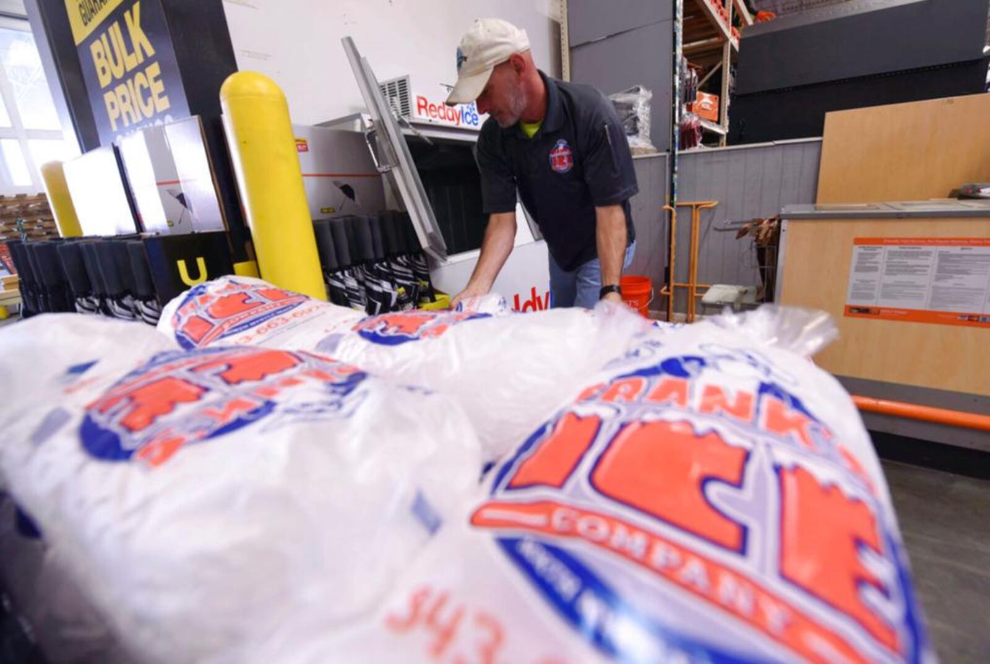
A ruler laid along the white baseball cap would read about 0.3 m.
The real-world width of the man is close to 0.5 m.
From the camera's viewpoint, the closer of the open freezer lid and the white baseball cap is the white baseball cap.
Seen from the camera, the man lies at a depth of 1.7 m.
